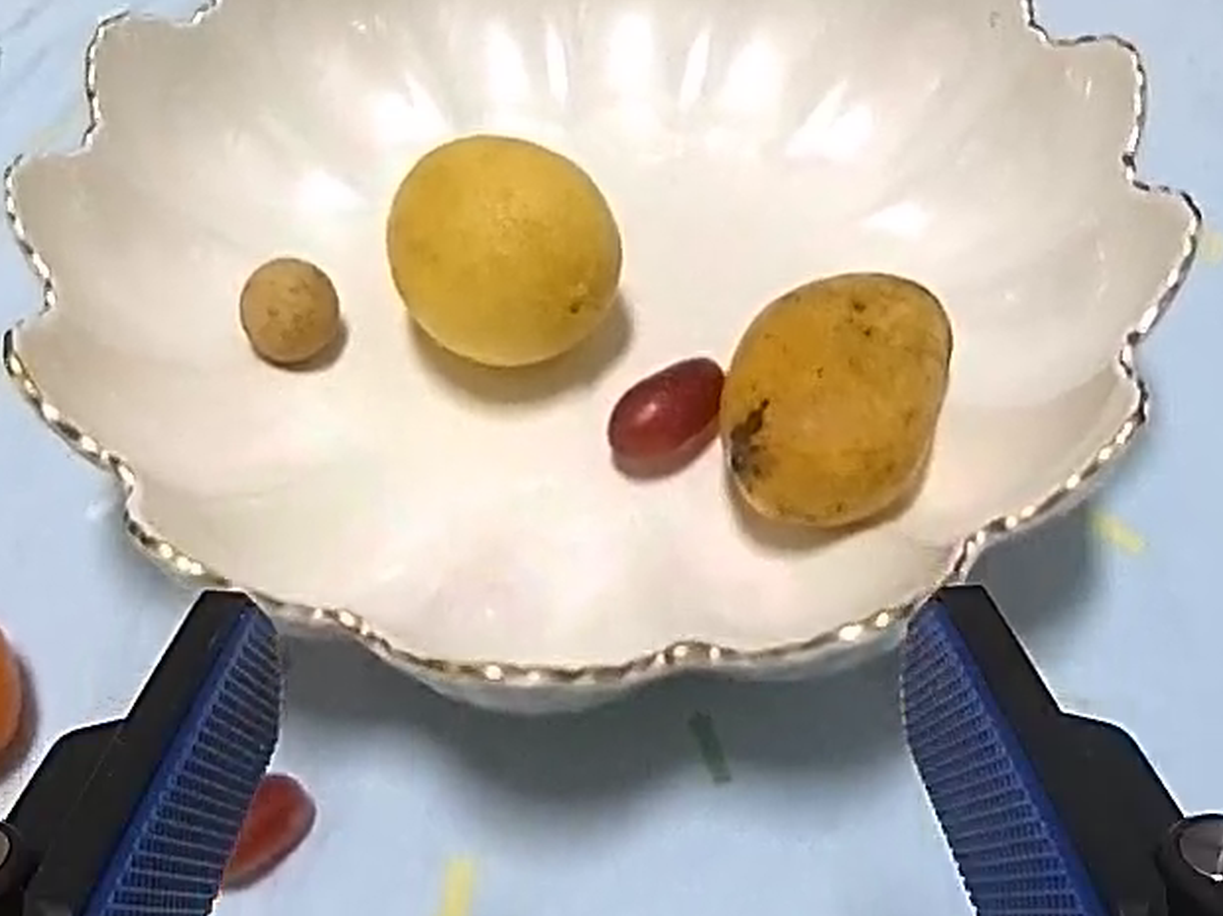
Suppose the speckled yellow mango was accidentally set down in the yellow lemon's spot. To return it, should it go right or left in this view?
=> right
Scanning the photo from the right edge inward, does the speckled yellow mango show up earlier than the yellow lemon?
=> yes
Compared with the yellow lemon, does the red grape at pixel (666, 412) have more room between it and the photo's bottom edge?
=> no
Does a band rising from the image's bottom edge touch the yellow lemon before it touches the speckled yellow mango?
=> no
